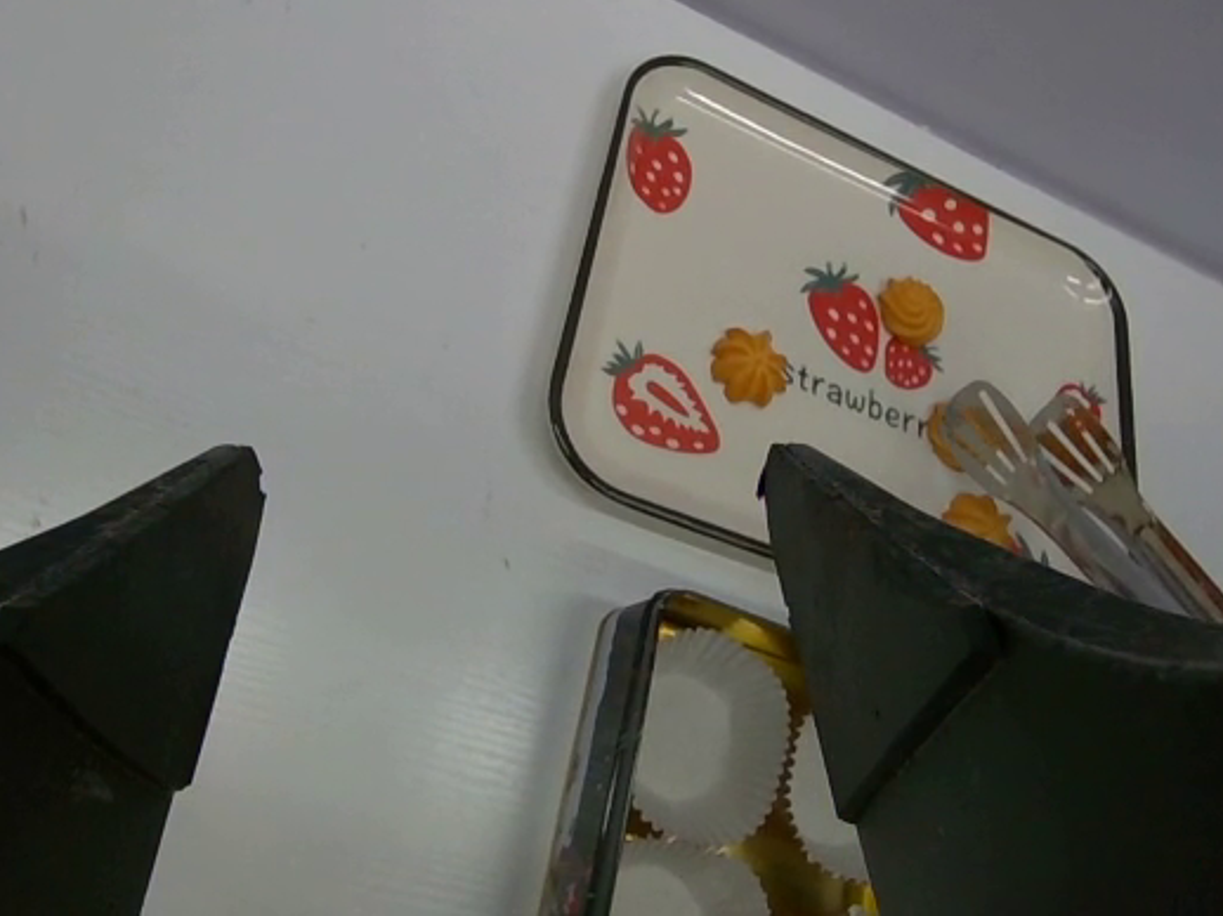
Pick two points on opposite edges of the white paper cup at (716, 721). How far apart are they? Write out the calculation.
Actual size ~ 7.9 cm
Edge pixels: (694, 844), (732, 640)
Size in the image = sqrt((732 - 694)**2 + (844 - 640)**2) = 208 px
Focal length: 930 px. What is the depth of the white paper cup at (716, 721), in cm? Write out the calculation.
Distance from the camera = focal length * actual size / size in the image = 930 * 7.9 / 208 = 35.3 cm
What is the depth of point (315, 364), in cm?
39.3
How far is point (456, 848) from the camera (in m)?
0.345
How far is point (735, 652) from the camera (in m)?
0.383
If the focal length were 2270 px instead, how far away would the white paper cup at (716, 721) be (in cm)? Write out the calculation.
Distance from the camera = focal length * actual size / size in the image = 2270 * 7.9 / 208 = 86.2 cm
